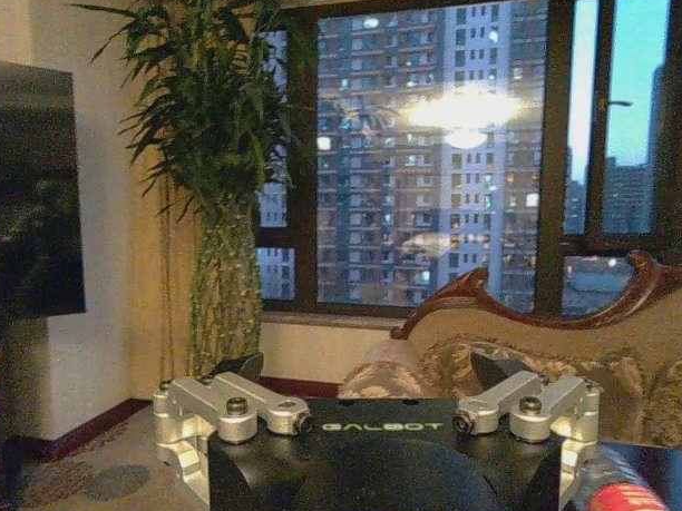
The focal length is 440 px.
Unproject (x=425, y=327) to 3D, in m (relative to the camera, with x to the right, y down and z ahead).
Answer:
(0.319, 0.275, 1.668)

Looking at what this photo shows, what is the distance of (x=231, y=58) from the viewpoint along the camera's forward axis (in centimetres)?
153.0

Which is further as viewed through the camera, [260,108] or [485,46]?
[485,46]

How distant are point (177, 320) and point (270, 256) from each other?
0.635 metres

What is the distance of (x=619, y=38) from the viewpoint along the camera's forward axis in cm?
207.9

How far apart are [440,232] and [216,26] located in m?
1.475

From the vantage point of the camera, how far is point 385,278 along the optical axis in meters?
2.529

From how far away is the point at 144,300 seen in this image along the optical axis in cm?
225.4

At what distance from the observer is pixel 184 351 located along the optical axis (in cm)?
236.2

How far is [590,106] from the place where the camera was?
6.621 feet

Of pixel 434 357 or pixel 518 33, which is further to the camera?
pixel 518 33

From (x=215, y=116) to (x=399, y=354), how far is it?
42.18 inches

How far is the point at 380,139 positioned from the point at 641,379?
166.3 centimetres

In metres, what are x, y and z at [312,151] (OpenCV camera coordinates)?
(-0.164, -0.594, 2.523)

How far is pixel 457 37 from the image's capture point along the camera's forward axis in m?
2.299

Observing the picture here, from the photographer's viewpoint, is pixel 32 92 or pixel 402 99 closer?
pixel 32 92

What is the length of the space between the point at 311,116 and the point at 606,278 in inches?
71.46

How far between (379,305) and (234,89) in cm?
144.7

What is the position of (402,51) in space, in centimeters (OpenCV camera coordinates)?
(33.2, -110.0, 236.3)

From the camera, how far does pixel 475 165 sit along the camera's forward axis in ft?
7.726

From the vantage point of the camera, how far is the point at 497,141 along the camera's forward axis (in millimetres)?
2318
